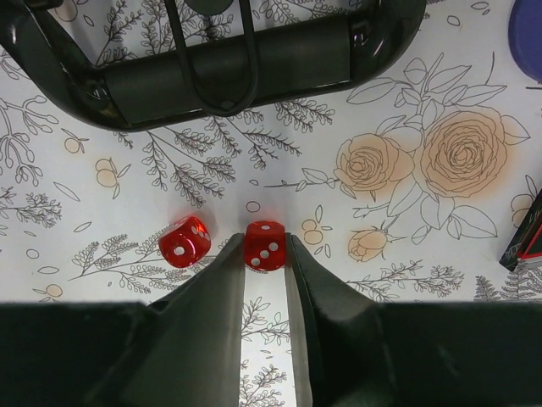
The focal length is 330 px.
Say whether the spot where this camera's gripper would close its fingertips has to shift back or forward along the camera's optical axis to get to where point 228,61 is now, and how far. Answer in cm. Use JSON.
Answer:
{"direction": "back", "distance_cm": 3.6}

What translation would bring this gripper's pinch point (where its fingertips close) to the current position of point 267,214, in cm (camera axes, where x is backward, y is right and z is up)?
(-0.7, 0.1, 1.3)

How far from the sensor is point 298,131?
0.144m

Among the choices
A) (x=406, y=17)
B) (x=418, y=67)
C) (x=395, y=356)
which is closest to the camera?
(x=395, y=356)

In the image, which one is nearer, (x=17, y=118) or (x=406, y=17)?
(x=406, y=17)

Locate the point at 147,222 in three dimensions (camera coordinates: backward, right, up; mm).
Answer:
(-160, -59, -9)

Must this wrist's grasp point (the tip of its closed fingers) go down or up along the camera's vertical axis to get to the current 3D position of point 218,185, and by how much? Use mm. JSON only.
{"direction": "up", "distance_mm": 27}

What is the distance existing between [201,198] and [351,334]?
12.2cm

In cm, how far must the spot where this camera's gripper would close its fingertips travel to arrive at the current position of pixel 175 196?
4.7

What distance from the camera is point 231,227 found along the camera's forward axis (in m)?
0.160

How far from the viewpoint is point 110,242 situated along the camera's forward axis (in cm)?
16.5

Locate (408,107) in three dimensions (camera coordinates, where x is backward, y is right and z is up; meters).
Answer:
(-0.138, 0.058, 0.041)

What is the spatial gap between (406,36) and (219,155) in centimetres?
8.5

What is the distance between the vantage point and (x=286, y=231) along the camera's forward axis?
0.159 meters

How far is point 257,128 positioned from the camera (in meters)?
0.144

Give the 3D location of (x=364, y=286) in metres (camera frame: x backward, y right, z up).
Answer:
(-0.167, 0.048, -0.041)

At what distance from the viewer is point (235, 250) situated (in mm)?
120

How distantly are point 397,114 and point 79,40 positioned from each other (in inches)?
5.33

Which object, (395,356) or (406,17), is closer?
(395,356)

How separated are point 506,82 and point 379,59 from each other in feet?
0.198

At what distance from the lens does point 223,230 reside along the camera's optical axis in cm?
16.0

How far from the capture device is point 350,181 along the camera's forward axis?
0.492ft

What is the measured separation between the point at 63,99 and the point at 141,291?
0.100 metres

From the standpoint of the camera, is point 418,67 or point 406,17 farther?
point 418,67

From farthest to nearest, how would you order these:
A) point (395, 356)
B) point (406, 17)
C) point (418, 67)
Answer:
1. point (418, 67)
2. point (406, 17)
3. point (395, 356)

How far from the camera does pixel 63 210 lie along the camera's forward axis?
6.31 inches

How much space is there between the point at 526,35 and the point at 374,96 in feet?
0.195
